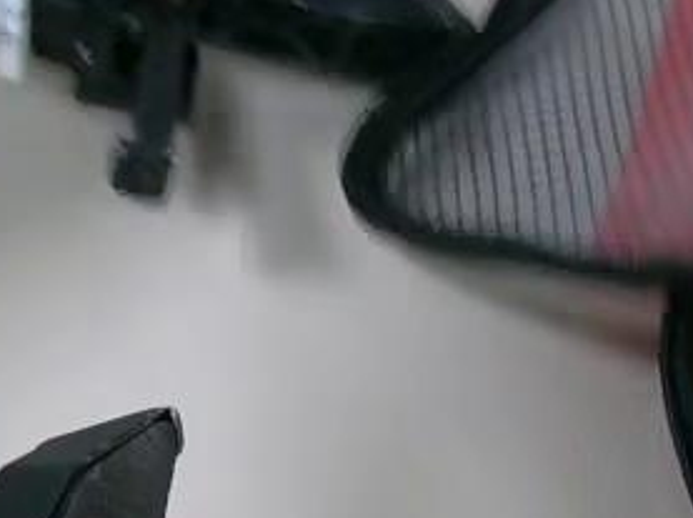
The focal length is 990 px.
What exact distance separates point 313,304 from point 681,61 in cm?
11.3

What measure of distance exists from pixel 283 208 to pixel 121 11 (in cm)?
6.1

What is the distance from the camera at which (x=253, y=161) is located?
0.866 feet

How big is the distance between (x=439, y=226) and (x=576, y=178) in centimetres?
3.5

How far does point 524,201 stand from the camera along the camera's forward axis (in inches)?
9.40

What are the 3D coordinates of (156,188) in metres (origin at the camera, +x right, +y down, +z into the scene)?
(-0.043, -0.016, 0.229)

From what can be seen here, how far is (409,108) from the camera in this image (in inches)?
9.94

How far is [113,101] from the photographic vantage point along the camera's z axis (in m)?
0.246

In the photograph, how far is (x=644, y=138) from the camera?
0.795 feet

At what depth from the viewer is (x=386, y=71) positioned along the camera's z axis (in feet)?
0.858

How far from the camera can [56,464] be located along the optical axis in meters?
0.080

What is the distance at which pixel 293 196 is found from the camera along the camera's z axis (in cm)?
25.6

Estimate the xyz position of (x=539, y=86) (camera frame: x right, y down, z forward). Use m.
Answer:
(0.049, -0.044, 0.255)

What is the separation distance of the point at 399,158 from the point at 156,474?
16.2 cm

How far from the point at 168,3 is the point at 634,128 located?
11.5 centimetres

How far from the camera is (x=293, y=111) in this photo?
0.273 meters

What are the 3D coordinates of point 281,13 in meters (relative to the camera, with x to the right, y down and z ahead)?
(-0.016, -0.059, 0.248)
